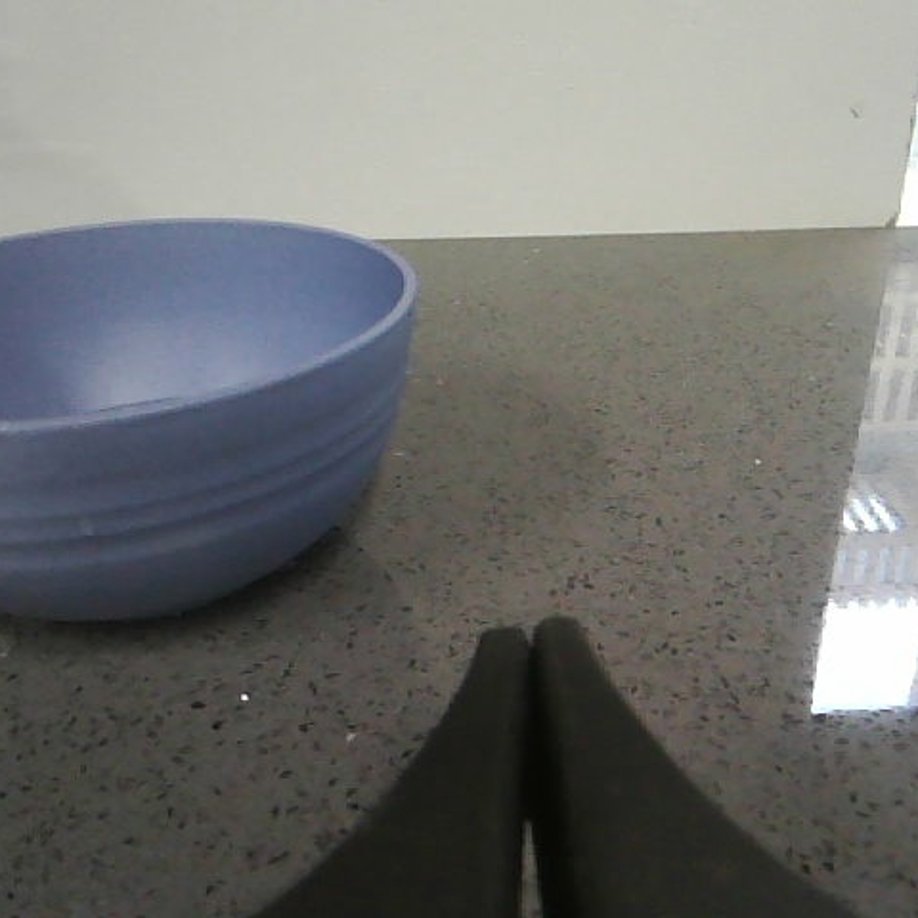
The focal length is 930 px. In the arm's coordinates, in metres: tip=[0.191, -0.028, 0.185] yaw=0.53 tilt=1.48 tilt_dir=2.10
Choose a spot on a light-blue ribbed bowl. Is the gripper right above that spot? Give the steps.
Light-blue ribbed bowl: at (136, 410)
Where the gripper would land: below the image
Gap right in the image ≈ -0.072 m
Gap up in the image ≈ 0.068 m
Image right, in the arm's axes = (cos(yaw), sin(yaw)) = (cos(0.53), sin(0.53)) = (0.863, 0.506)
Image up, in the arm's axes = (-sin(yaw), cos(yaw)) = (-0.506, 0.863)
Move = gap right × image right + gap up × image up = -0.072 × (0.863, 0.506) + 0.068 × (-0.506, 0.863) = (-0.097, 0.022) m
New position = tip + move = (0.191, -0.028) + (-0.097, 0.022) = (0.094, -0.006) m
Length of the move = √((-0.097)² + 0.022²) = 0.099 m
Lined up (within 0.02 m)? 0.099 ≥ 0.02, so no
